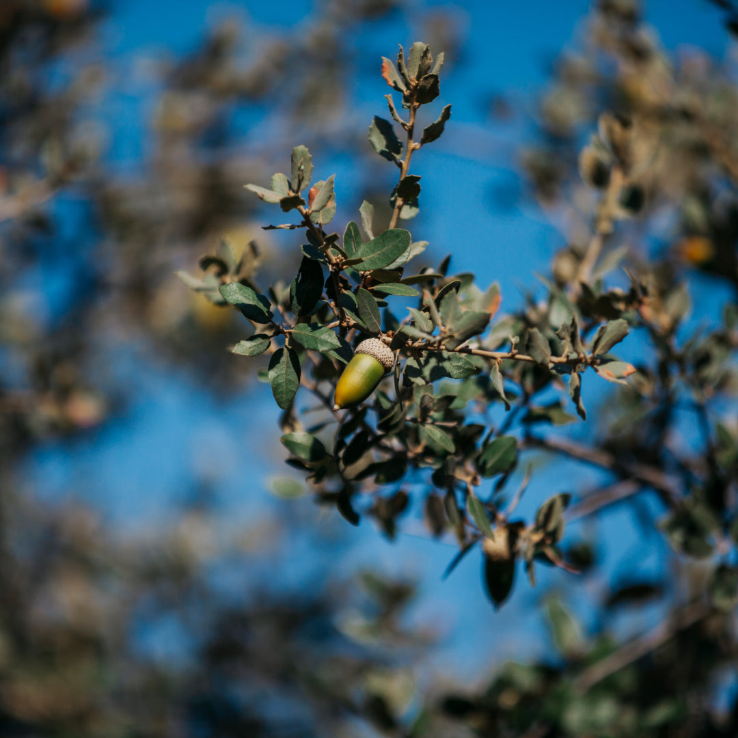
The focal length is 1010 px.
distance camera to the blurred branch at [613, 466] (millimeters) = 449
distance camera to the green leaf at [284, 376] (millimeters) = 325
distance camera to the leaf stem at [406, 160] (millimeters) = 339
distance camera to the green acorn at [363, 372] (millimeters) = 316
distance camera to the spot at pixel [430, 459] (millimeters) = 366
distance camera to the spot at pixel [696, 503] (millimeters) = 434
